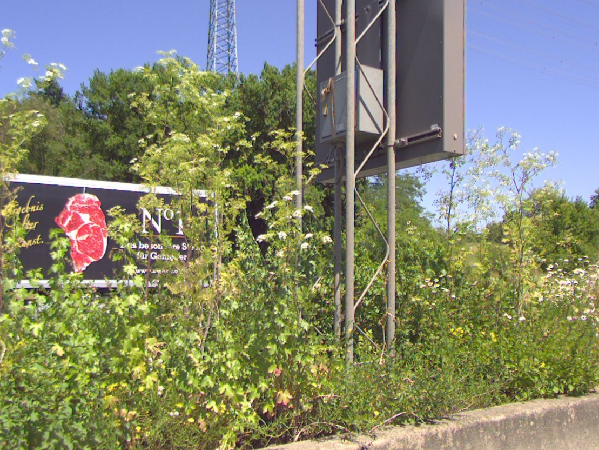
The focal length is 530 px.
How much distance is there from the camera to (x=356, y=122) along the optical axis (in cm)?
342

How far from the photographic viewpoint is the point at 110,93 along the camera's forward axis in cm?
236

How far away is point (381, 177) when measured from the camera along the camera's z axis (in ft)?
11.4

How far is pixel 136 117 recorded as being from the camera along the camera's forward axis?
2497 millimetres

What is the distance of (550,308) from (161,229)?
2.89m

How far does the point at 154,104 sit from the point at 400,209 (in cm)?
5643

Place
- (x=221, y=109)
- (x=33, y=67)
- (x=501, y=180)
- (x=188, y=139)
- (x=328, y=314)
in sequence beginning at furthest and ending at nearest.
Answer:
(x=328, y=314) > (x=501, y=180) > (x=221, y=109) > (x=188, y=139) > (x=33, y=67)

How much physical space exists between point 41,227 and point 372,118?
214cm

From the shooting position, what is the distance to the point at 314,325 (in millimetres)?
3813

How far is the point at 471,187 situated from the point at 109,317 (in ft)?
8.32

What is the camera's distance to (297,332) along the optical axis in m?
3.73

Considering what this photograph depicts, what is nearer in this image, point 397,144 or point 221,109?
point 221,109

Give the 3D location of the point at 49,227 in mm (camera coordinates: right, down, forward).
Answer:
(-1062, 10, 2165)

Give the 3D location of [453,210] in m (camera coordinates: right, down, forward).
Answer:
(0.99, -0.09, 3.59)

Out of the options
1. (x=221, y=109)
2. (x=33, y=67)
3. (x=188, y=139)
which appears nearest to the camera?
(x=33, y=67)

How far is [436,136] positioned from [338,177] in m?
0.60

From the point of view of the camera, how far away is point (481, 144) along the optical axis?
13.5 ft

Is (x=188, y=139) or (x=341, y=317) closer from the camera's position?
(x=188, y=139)

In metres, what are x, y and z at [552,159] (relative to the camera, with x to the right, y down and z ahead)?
(1.84, -0.45, 4.16)

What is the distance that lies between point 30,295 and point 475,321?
2.81 meters

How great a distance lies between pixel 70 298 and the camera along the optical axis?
2.22 meters

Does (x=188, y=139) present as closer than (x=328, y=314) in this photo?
Yes

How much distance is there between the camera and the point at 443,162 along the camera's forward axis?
3378 millimetres
